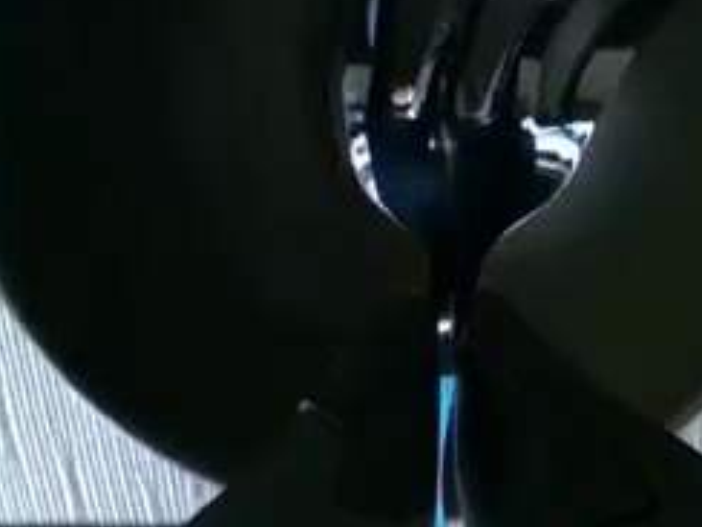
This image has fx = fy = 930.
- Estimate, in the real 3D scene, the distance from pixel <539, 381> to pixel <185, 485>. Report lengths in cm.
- approx. 19.4 centimetres
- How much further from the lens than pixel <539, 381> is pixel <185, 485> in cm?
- approx. 17.8 centimetres
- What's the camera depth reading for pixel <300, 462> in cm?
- approx. 6.7 centimetres
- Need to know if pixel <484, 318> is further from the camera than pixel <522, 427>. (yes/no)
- yes
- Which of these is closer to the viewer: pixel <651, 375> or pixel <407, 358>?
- pixel <407, 358>
